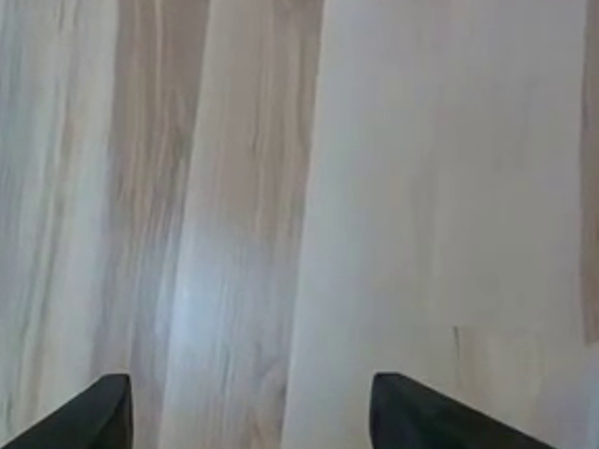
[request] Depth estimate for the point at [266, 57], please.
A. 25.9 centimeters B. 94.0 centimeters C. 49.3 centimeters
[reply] A. 25.9 centimeters
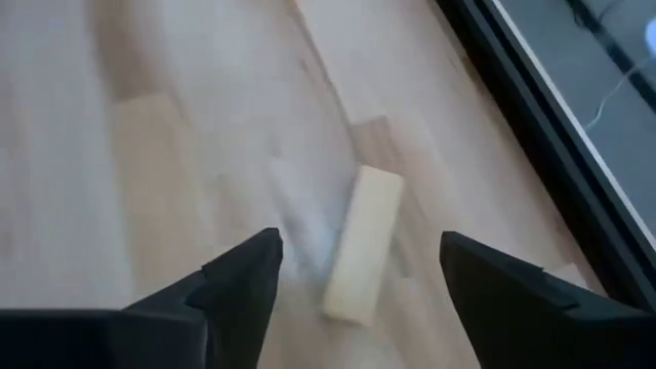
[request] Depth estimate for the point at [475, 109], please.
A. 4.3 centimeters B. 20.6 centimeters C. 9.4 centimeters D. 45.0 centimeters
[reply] B. 20.6 centimeters
